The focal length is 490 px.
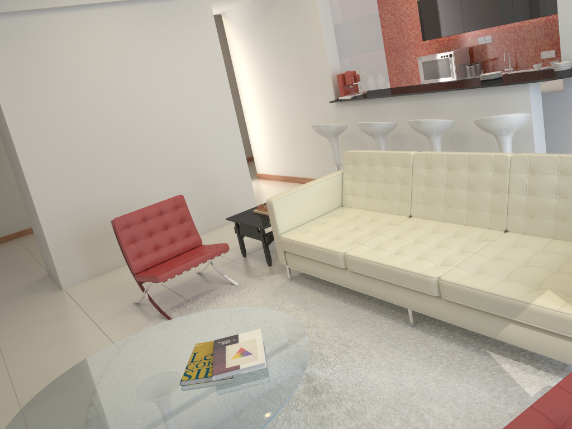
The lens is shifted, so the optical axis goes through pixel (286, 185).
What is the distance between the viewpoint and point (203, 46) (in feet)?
19.3

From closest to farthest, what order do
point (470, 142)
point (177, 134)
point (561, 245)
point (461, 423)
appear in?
1. point (461, 423)
2. point (561, 245)
3. point (470, 142)
4. point (177, 134)

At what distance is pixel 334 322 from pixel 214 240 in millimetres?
2618

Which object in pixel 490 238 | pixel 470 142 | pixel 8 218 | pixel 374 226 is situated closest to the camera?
pixel 490 238

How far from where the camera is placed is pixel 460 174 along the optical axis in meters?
3.46

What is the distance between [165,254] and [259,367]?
227cm

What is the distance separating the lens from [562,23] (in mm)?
4566

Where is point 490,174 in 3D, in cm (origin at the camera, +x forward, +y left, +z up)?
(328, -135, 7)

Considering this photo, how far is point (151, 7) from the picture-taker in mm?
5481

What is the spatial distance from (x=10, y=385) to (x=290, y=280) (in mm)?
2195

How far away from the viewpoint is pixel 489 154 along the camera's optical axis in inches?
129

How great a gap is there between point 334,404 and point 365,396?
164 mm

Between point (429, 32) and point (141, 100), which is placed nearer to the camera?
point (141, 100)

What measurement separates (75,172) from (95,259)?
953 millimetres

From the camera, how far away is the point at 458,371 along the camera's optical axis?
265 centimetres

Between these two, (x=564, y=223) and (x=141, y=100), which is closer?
(x=564, y=223)

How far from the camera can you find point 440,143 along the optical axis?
4.87m

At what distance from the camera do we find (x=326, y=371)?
289cm

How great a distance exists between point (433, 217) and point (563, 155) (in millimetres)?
1005

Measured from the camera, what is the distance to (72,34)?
5024 mm

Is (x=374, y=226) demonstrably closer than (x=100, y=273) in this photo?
Yes

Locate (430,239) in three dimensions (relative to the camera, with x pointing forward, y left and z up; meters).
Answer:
(3.32, -0.97, -0.37)

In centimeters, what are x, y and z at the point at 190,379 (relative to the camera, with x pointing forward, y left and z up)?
(234, 45, -92)
